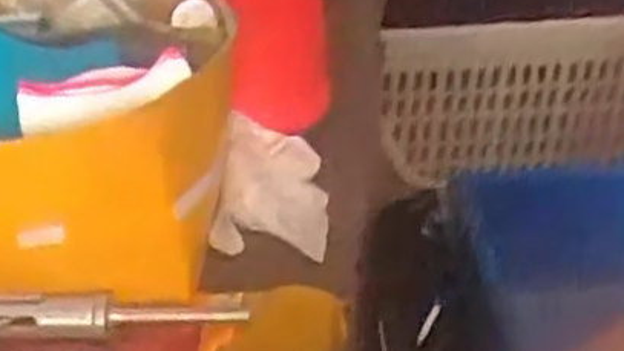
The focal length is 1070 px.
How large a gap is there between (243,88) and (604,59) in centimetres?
78.8

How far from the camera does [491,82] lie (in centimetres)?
138.3

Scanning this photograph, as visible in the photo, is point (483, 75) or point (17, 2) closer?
point (17, 2)

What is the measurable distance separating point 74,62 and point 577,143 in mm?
1063

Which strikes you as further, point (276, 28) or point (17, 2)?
point (276, 28)

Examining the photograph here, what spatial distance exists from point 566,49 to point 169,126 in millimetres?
1063

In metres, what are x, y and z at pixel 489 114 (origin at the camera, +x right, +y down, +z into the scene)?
(0.224, -0.078, 1.383)

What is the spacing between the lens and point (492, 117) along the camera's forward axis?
1382 mm

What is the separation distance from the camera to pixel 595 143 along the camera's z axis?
1438 millimetres

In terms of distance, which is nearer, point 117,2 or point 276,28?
point 117,2

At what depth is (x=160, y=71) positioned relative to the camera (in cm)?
43.2

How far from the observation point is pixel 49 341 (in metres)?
0.43

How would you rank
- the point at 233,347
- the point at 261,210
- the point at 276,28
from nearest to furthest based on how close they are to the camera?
the point at 233,347 → the point at 261,210 → the point at 276,28

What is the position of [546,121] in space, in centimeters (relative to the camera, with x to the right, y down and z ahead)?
(29.8, -6.8, 140.2)

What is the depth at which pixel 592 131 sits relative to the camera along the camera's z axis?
1.43 meters

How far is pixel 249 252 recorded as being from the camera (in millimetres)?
480

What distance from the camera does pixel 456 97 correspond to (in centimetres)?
137.4

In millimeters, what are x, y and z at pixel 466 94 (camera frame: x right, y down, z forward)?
(194, -102, 1375)

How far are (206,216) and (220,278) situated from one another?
1.63 inches

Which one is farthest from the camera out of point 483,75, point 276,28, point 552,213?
point 483,75

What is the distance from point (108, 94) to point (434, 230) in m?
0.56

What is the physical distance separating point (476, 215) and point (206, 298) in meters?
0.55

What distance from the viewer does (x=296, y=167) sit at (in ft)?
1.70
